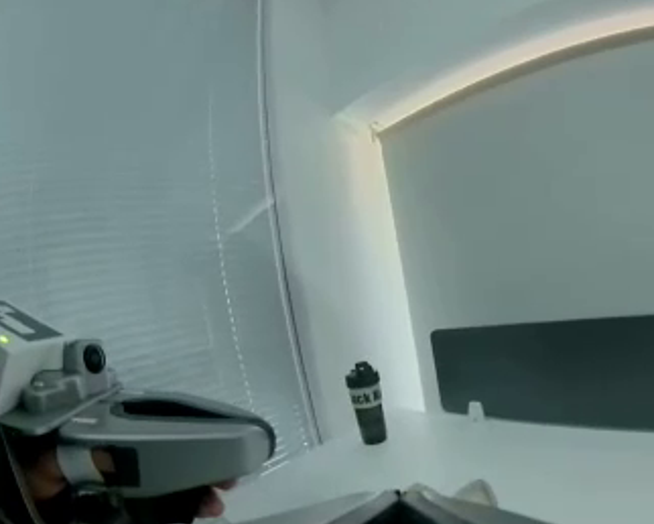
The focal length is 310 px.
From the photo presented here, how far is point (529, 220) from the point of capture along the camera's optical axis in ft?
2.372

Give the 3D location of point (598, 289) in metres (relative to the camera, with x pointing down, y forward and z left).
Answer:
(0.033, 0.572, -0.658)

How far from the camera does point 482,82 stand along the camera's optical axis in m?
0.836

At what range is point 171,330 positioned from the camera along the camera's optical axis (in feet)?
2.195

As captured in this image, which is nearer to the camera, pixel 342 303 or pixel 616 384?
pixel 616 384

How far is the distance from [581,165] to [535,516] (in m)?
0.801

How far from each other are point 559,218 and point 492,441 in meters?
0.593

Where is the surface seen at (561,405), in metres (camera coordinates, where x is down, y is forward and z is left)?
(0.289, 0.476, -0.495)

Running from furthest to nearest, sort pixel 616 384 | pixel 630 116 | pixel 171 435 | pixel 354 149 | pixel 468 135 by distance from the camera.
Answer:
pixel 354 149
pixel 468 135
pixel 630 116
pixel 616 384
pixel 171 435

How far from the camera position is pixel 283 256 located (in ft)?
2.864

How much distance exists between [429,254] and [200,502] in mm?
935

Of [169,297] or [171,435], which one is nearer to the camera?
[171,435]

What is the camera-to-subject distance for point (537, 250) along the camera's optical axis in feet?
2.306

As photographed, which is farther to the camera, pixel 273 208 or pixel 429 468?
pixel 273 208

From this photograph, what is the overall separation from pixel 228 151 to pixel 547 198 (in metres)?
0.853

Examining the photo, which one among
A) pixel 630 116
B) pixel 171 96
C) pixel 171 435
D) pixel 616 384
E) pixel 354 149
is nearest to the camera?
pixel 171 435

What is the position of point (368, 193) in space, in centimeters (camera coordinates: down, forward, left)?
(-24.0, 108.5, -13.9)

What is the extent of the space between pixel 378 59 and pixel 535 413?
113.3cm

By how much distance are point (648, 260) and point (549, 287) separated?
0.263m

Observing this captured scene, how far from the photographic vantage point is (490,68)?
814 millimetres

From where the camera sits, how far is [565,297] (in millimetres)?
634

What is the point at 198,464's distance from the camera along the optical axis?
4.90 inches

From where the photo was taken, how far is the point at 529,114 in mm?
727
